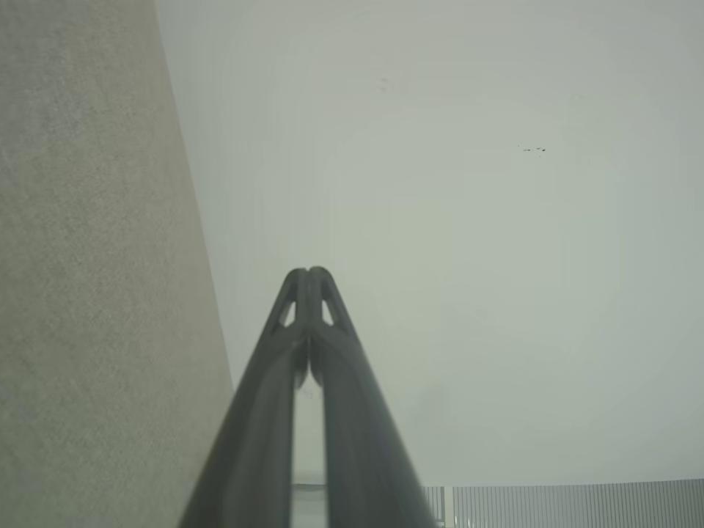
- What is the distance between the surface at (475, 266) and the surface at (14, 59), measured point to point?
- about 66.1 cm
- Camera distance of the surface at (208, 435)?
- about 40.5 cm
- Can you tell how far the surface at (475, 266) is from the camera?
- about 67.4 cm
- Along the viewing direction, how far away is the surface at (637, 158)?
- about 57.8 cm
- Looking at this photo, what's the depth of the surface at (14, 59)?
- about 13.8 cm
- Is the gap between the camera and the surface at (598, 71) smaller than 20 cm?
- no
